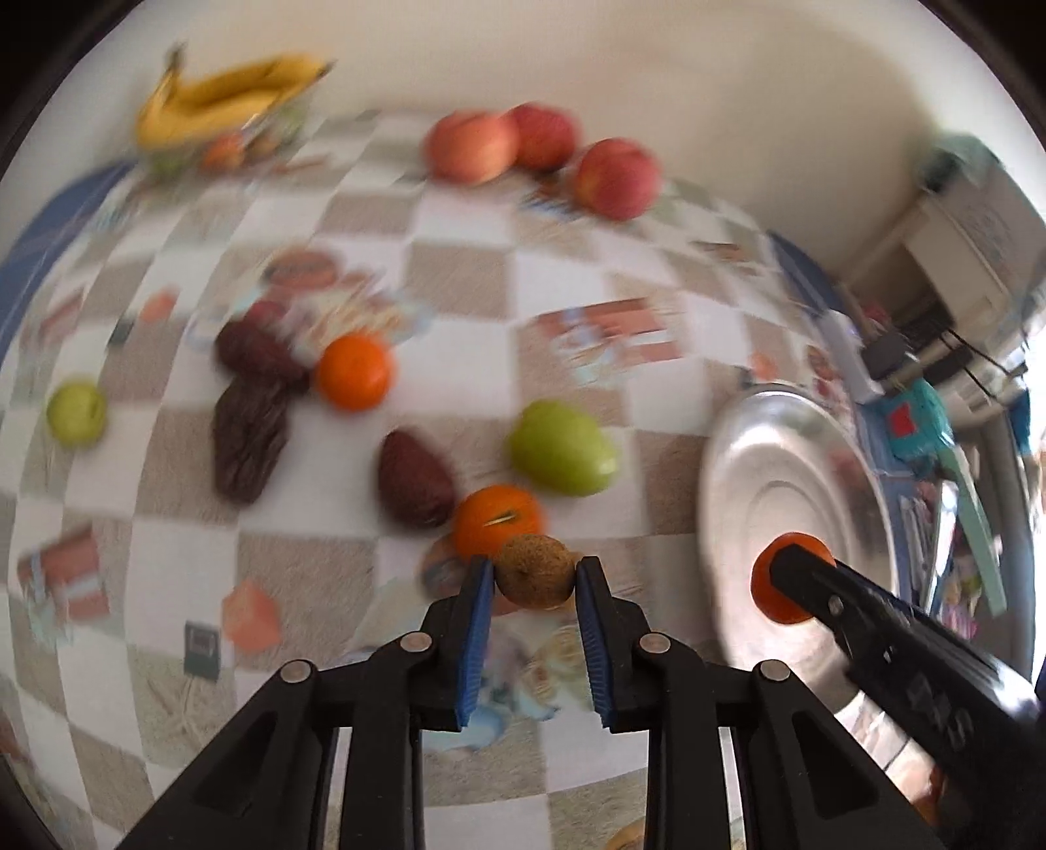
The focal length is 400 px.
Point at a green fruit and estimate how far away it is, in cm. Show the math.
Pixel: (557, 444)
Edge pixels: (517, 424), (614, 475)
Span in the image = √((614 − 517)² + (475 − 424)²) = 110 px
Actual span ≈ 4.6 cm
Distance = focal length × actual span / span in the image = 400 × 4.6 / 110 = 16.7 cm
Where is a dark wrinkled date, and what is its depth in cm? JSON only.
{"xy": [252, 423], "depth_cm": 13.0}
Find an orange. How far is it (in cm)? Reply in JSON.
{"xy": [357, 367], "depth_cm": 15.1}
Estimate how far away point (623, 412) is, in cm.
21.6
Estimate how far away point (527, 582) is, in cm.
11.6
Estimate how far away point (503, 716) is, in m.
0.141
